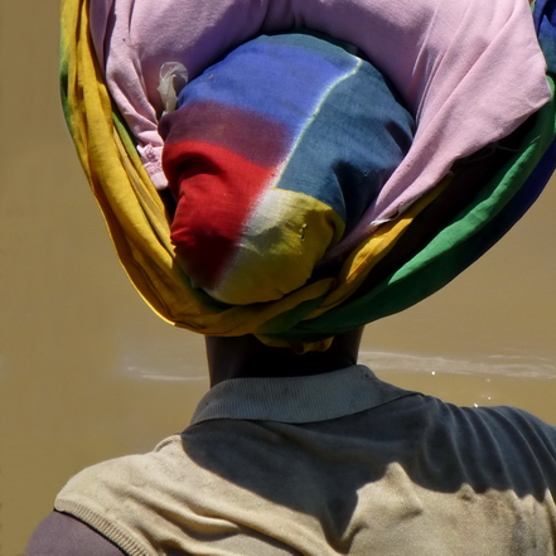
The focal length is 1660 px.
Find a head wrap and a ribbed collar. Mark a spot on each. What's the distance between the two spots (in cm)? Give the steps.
Head wrap: at (444, 150), depth ≈ 124.7 cm
Ribbed collar: at (298, 397), depth ≈ 127.6 cm
Difference in the image plane ≈ 22.0 cm
Depth difference = 127.6 - 124.7 = 2.9 cm
Distance = sqrt(difference in the image plane^2 + depth difference^2) = sqrt(22.0^2 + 2.9^2) = 22.2 cm
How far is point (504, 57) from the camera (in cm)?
124.7
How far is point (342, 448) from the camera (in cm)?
126.2
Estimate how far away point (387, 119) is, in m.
1.253
